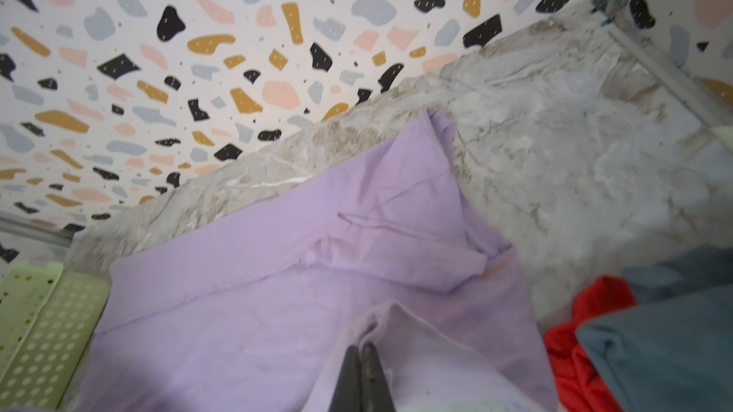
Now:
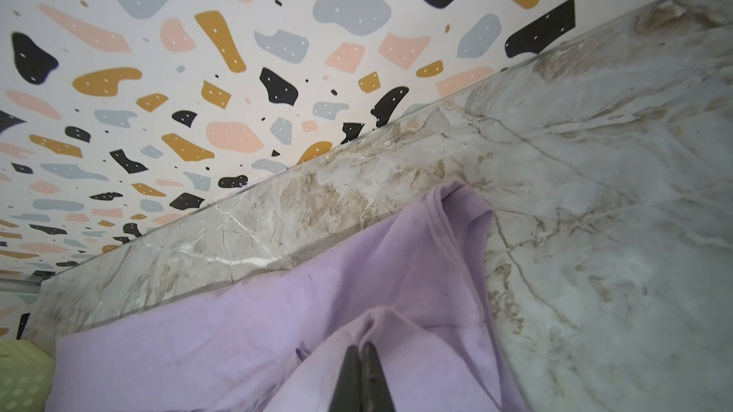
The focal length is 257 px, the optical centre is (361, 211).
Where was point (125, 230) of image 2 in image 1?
[168, 180]
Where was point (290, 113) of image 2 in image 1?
[324, 78]
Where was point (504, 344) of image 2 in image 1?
[461, 188]
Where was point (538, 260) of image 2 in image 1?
[479, 147]
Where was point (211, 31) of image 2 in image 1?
[288, 15]
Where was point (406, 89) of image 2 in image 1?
[402, 65]
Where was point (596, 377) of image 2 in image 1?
[506, 192]
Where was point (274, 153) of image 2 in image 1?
[306, 111]
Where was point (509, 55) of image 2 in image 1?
[465, 46]
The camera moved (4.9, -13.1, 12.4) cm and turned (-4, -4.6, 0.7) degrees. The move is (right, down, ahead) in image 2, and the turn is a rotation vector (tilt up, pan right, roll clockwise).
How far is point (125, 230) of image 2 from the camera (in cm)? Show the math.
Match in image 1: (168, 180)
Lens distortion: small
Corrected for the turn = (168, 180) rotated by (4, 4.6, -0.7) degrees = (196, 166)
Disparity in x = 196 - 125 = 71 px
Pixels from centre = 196 - 361 = -165 px
Depth = (focal length * move right - pixels from centre * move ahead) / disparity = (257 * 4.9 - (-165) * 12.4) / 71 = (1259.3 - (-2046)) / 71 = 3305.3 / 71 = 46.6 cm
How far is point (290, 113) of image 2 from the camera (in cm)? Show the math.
Match in image 1: (324, 78)
Lens distortion: small, but non-square pixels can throw off triangulation
Estimated depth: about 28.7 cm
